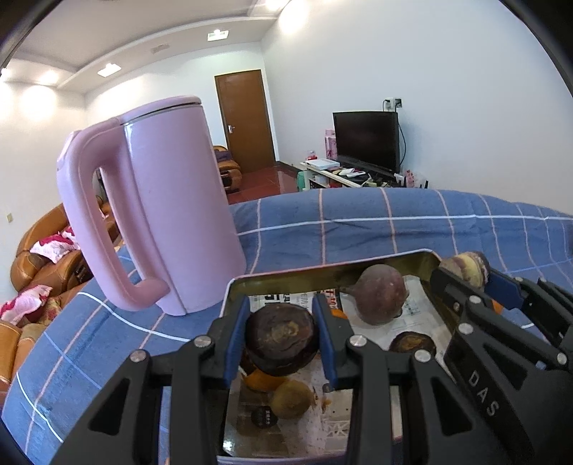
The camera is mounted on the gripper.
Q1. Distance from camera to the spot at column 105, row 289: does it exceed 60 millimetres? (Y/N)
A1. Y

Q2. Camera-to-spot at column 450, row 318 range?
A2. about 149 millimetres

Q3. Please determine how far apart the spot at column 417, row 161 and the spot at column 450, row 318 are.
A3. about 1493 millimetres

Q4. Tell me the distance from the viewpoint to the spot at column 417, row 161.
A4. about 1231 millimetres

